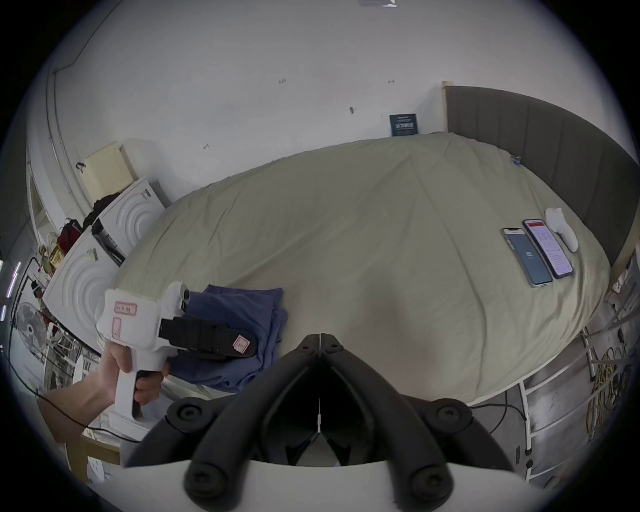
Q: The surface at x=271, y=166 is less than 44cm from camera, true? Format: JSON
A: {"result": false}
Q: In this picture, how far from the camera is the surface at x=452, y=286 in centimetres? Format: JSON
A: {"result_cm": 23.6}
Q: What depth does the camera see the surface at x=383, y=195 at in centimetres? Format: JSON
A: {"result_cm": 43.7}
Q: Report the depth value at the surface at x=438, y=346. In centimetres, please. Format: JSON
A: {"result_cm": 19.0}
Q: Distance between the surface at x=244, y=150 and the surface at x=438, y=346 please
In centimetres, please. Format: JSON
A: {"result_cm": 135.2}
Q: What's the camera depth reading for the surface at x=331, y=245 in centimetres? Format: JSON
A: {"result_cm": 35.8}
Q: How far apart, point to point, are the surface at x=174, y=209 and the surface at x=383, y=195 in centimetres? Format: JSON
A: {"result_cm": 124.8}
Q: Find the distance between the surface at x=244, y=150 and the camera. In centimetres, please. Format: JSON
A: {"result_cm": 105.9}
